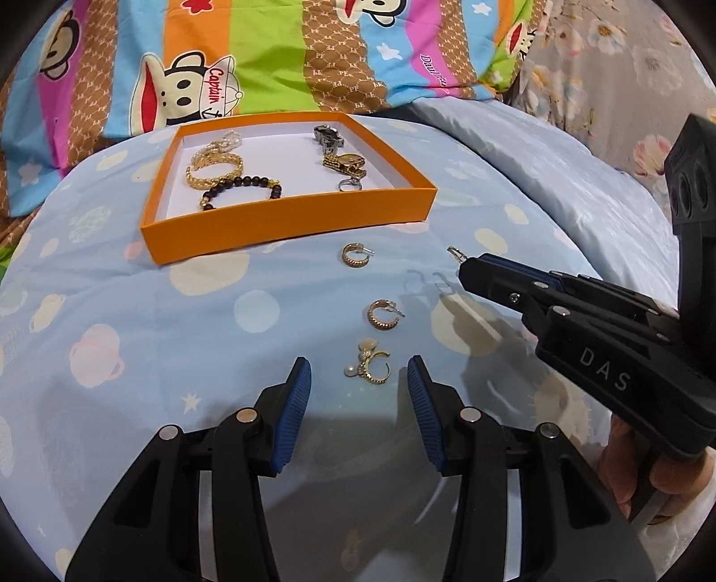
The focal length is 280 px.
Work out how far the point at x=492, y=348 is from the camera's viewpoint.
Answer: Its depth is about 5.9 inches.
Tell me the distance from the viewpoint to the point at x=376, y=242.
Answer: Its depth is about 7.4 inches.
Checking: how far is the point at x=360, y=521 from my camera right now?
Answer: About 3.3 inches from the camera.
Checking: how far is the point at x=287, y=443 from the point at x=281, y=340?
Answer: Estimated: 2.5 inches.
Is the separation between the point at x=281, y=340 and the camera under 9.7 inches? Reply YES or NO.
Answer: YES
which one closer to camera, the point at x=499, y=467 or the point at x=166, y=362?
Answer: I'd say the point at x=499, y=467.
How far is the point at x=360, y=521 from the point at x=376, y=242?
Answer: About 6.5 inches apart.
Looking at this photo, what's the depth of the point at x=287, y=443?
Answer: Looks like 3.0 inches.
